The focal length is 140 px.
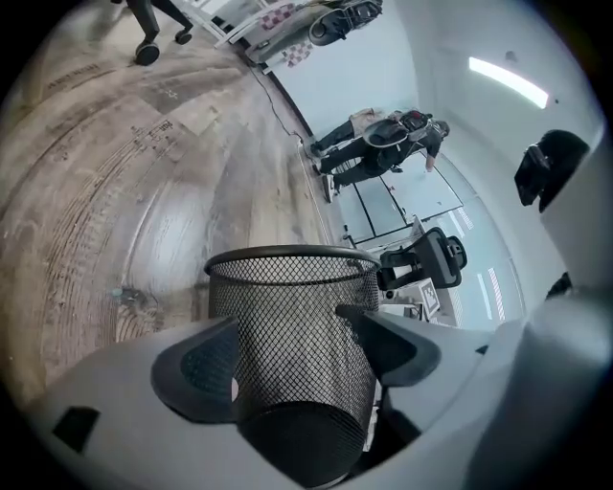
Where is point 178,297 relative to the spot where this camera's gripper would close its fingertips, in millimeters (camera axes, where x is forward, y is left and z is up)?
(48, 180, -17)

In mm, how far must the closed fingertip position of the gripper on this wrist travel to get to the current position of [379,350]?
60

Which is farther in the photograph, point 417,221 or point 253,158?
point 417,221

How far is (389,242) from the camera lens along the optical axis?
1.690m

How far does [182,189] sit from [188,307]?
0.199 metres

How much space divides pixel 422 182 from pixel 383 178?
1.972 feet

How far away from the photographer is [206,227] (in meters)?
0.232

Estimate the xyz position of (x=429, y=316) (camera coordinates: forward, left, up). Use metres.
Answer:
(0.193, -0.224, -0.124)

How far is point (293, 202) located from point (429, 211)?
6.278 ft

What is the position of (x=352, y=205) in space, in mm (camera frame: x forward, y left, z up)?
(2376, -862, 715)

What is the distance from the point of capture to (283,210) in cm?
52.6

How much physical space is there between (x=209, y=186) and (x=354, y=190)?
2.414 m

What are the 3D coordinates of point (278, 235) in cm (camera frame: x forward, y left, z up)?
(44.4, 7.7, 3.3)

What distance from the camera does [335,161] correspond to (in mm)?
1372

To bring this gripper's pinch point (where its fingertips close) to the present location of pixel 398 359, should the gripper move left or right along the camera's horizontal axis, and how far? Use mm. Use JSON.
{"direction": "right", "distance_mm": 34}

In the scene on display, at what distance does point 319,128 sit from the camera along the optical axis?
2424 millimetres

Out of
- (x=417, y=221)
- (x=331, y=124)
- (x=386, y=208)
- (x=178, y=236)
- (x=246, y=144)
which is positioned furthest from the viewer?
(x=331, y=124)

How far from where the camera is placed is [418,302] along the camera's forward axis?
20.9 cm

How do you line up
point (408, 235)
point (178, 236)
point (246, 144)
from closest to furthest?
point (178, 236) → point (246, 144) → point (408, 235)

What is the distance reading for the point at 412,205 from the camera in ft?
5.408

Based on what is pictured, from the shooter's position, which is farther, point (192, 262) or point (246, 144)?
point (246, 144)

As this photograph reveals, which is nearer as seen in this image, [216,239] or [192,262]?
[192,262]

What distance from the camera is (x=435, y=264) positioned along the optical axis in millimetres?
940

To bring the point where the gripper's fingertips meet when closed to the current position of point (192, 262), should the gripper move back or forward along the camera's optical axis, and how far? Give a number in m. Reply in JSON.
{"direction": "forward", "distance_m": 0.082}

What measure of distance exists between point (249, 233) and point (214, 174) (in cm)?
16.0

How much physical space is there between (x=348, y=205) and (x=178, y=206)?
2.656 metres

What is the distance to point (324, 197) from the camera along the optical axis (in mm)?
1463
